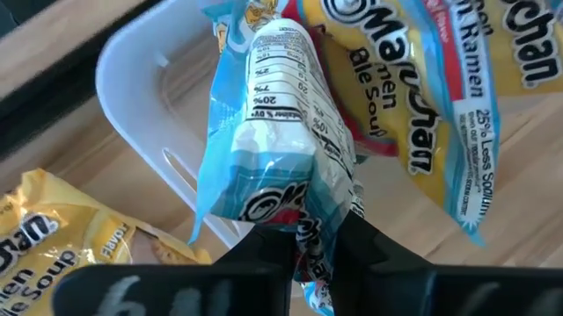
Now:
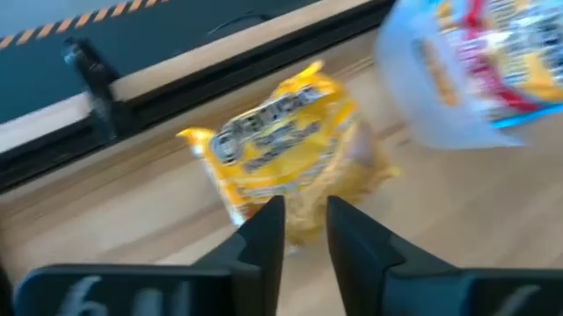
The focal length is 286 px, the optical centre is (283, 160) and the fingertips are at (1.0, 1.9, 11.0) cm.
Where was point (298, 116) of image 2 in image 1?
[33, 257]
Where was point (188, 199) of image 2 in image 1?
out of view
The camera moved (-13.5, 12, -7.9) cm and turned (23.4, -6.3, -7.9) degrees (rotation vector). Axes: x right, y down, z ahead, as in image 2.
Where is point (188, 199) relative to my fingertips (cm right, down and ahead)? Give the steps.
In image 1: out of view, so can't triangulate
Depth: about 21.9 cm
Right of the camera = (x - centre x) * depth / focal length = (188 - 283) * 21.9 / 286 = -7.3 cm
Down from the camera = (y - centre y) * depth / focal length = (199 - 160) * 21.9 / 286 = 3.0 cm
Offset = (right, down, depth) - fingertips = (-7.3, 3.0, 21.9) - (1.0, 1.9, 11.0) = (-8.3, 1.1, 10.9) cm
Would the fingertips close on that exact spot? no
